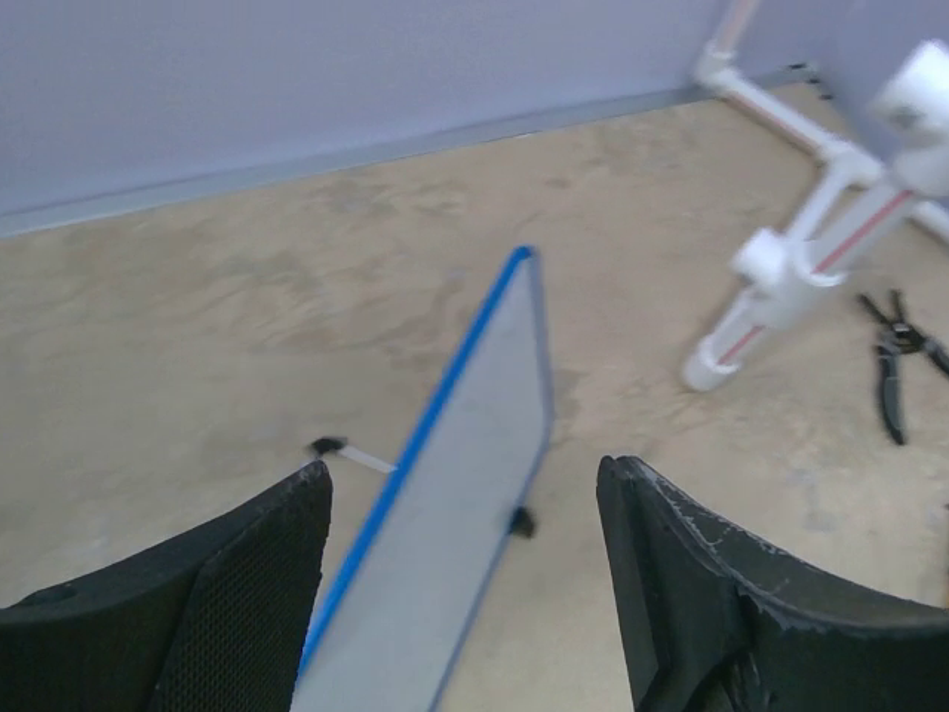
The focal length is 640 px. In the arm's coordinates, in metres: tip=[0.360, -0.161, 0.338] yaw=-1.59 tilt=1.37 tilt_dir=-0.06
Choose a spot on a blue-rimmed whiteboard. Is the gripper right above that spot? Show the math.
Blue-rimmed whiteboard: pixel (389, 626)
Where the gripper would land: (424, 610)
Error right in the picture ≈ -0.018 m
Error up in the picture ≈ -0.013 m
Picture right, in the arm's axes = (cos(yaw), sin(yaw)) = (cos(-1.59), sin(-1.59)) = (-0.019, -1.000)
Picture up, in the arm's axes = (-sin(yaw), cos(yaw)) = (1.000, -0.019)
Move = error right × picture right + error up × picture up = -0.018 × (-0.019, -1.000) + (-0.013) × (1.000, -0.019) = (-0.013, 0.018) m
Goal = tip + move = (0.360, -0.161) + (-0.013, 0.018) = (0.347, -0.143) m
Length of the move = √((-0.013)² + 0.018²) = 0.022 m
Lined up (within 0.02 m)? 0.022 ≥ 0.02, so no
